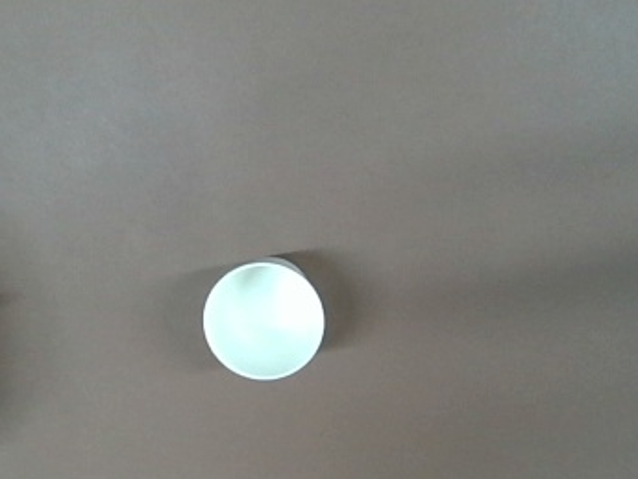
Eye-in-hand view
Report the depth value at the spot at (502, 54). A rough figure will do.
20 inches

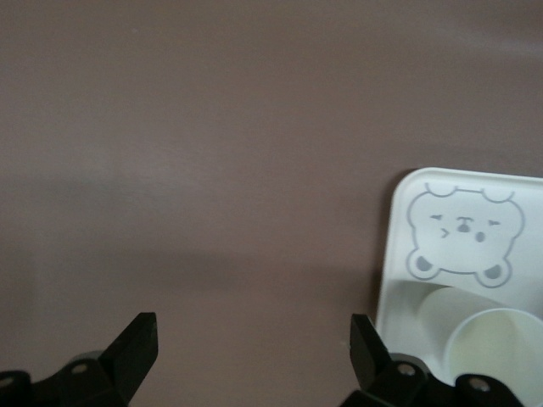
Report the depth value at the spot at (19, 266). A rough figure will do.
13 inches

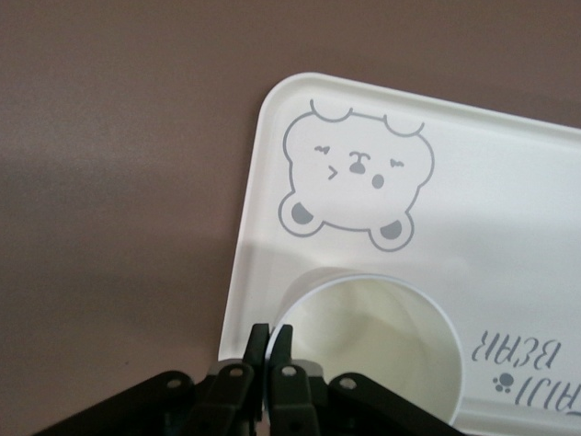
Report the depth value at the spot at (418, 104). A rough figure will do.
9 inches

